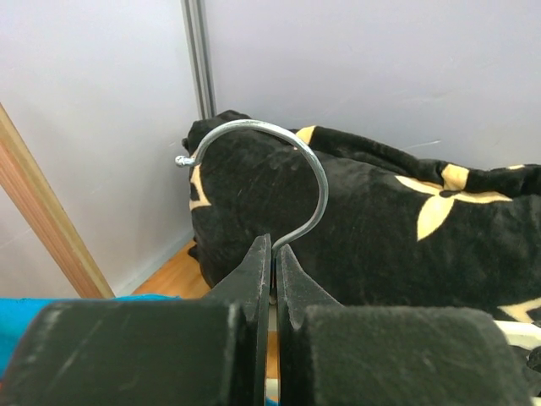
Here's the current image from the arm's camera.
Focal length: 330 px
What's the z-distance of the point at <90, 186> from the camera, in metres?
I'd say 0.569 metres.
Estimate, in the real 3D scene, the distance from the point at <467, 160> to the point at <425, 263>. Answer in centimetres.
Just about 22.4 centimetres.
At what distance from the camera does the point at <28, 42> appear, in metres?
Estimated at 0.425 metres.
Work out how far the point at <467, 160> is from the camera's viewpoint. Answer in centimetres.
51.4 centimetres, roughly.
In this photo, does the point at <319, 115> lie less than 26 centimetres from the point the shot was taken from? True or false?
False.
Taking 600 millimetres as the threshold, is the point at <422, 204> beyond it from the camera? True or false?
False.
